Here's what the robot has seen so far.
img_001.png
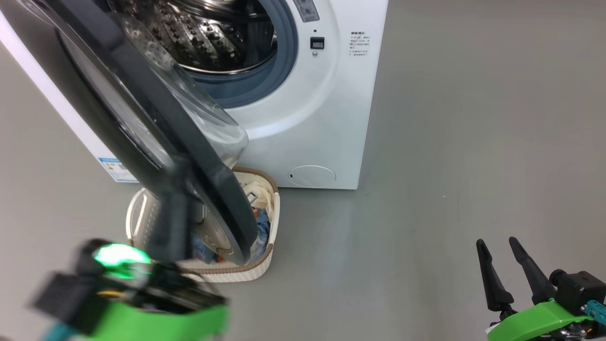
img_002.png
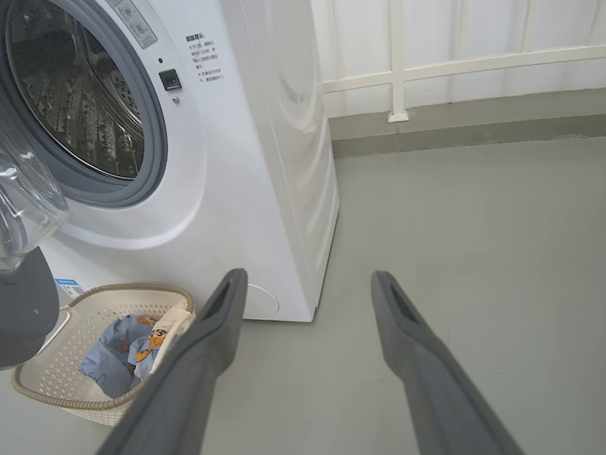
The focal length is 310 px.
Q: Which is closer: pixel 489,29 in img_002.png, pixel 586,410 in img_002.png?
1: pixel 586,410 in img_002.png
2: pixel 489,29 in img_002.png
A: 1
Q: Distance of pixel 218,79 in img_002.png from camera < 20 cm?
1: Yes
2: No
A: 2
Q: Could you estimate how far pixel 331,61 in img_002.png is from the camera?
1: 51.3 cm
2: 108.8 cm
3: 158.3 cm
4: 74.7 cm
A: 2
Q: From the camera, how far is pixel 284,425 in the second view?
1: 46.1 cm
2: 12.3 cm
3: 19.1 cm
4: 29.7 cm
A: 1
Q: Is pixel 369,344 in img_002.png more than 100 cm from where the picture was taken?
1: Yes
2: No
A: 2
